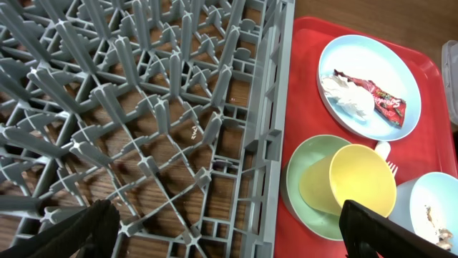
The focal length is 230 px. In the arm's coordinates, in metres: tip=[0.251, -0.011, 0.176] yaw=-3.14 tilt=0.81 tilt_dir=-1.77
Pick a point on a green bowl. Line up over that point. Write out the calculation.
Green bowl: pixel (322, 145)
Going straight down, the gripper lands at: (194, 210)
Offset right in the image ≈ 0.158 m
Offset up in the image ≈ 0.082 m
Image right, in the arm's axes = (cos(yaw), sin(yaw)) = (cos(-3.14), sin(-3.14)) = (-1.000, -0.002)
Image up, in the arm's axes = (-sin(yaw), cos(yaw)) = (0.002, -1.000)
Move = offset right × image right + offset up × image up = 0.158 × (-1.000, -0.002) + 0.082 × (0.002, -1.000) = (-0.158, -0.082) m
Target = tip + move = (0.251, -0.011) + (-0.158, -0.082) = (0.093, -0.093) m
Length of the move = √((-0.158)² + (-0.082)²) = 0.178 m
Already lined up (within 0.02 m)? 0.178 ≥ 0.02, so no
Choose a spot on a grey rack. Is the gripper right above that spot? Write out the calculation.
Grey rack: pixel (44, 32)
Going straight down, the gripper lands at: (194, 210)
Offset right in the image ≈ -0.197 m
Offset up in the image ≈ 0.200 m
Image right, in the arm's axes = (cos(yaw), sin(yaw)) = (cos(-3.14), sin(-3.14)) = (-1.000, -0.002)
Image up, in the arm's axes = (-sin(yaw), cos(yaw)) = (0.002, -1.000)
Move = offset right × image right + offset up × image up = -0.197 × (-1.000, -0.002) + 0.200 × (0.002, -1.000) = (0.197, -0.200) m
Target = tip + move = (0.251, -0.011) + (0.197, -0.200) = (0.448, -0.211) m
Length of the move = √(0.197² + (-0.200)²) = 0.281 m
Lined up (within 0.02 m)? 0.281 ≥ 0.02, so no
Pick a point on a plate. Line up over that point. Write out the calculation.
Plate: pixel (355, 54)
Going straight down, the gripper lands at: (194, 210)
Offset right in the image ≈ 0.254 m
Offset up in the image ≈ 0.253 m
Image right, in the arm's axes = (cos(yaw), sin(yaw)) = (cos(-3.14), sin(-3.14)) = (-1.000, -0.002)
Image up, in the arm's axes = (-sin(yaw), cos(yaw)) = (0.002, -1.000)
Move = offset right × image right + offset up × image up = 0.254 × (-1.000, -0.002) + 0.253 × (0.002, -1.000) = (-0.253, -0.254) m
Target = tip + move = (0.251, -0.011) + (-0.253, -0.254) = (-0.002, -0.265) m
Length of the move = √((-0.253)² + (-0.254)²) = 0.359 m
Already lined up (within 0.02 m)? 0.359 ≥ 0.02, so no
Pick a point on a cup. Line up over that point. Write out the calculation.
Cup: pixel (351, 175)
Going straight down, the gripper lands at: (194, 210)
Offset right in the image ≈ 0.177 m
Offset up in the image ≈ 0.041 m
Image right, in the arm's axes = (cos(yaw), sin(yaw)) = (cos(-3.14), sin(-3.14)) = (-1.000, -0.002)
Image up, in the arm's axes = (-sin(yaw), cos(yaw)) = (0.002, -1.000)
Move = offset right × image right + offset up × image up = 0.177 × (-1.000, -0.002) + 0.041 × (0.002, -1.000) = (-0.177, -0.041) m
Target = tip + move = (0.251, -0.011) + (-0.177, -0.041) = (0.074, -0.052) m
Length of the move = √((-0.177)² + (-0.041)²) = 0.182 m
Already lined up (within 0.02 m)? 0.182 ≥ 0.02, so no
